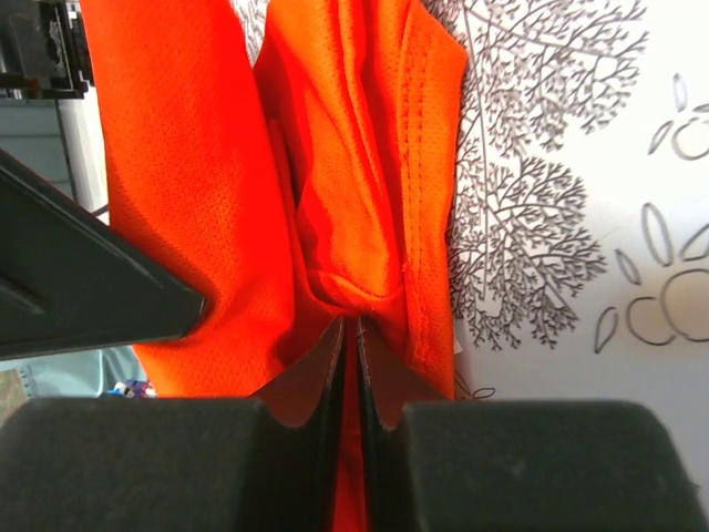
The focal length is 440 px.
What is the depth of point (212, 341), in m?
0.121
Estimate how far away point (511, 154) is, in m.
0.089
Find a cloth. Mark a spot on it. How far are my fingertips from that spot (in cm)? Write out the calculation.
Where the fingertips would meet: at (350, 327), depth: about 14.9 cm
Cloth: at (286, 183), depth: about 13.5 cm
Ahead = object depth - fingertip depth = 13.5 - 14.9 = -1.4 cm
Right of the fingertips: about -2.0 cm
Down from the fingertips: about -4.6 cm
Straight-line distance = sqrt(ahead^2 + right^2 + down^2) = sqrt((-1.4)^2 + (-2.0)^2 + (-4.6)^2) = 5.2 cm
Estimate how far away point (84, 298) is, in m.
0.104
